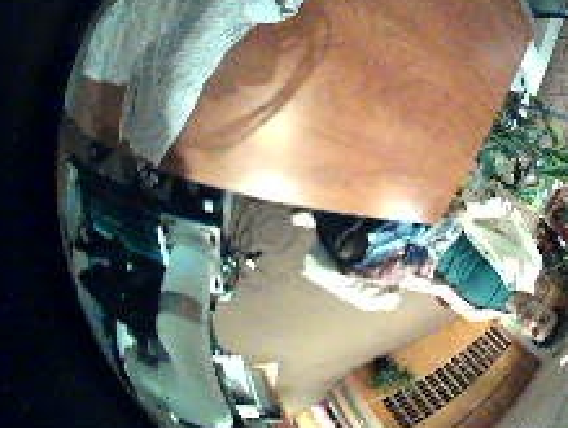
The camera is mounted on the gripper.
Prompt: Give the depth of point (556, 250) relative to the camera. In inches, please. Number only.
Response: 57

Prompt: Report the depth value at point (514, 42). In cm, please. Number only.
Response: 9

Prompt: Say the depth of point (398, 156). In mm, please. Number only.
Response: 277

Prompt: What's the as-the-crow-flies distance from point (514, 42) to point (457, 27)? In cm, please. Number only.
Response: 20

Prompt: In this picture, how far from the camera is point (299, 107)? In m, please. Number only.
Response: 0.24

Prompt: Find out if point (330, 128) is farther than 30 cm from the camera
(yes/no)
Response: No.

